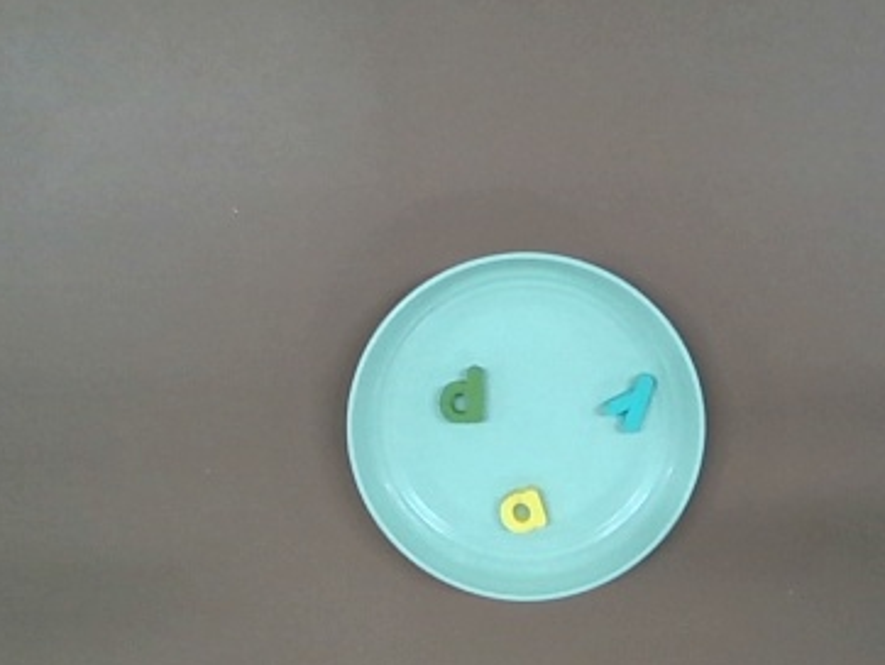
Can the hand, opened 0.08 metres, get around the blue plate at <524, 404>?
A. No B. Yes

A

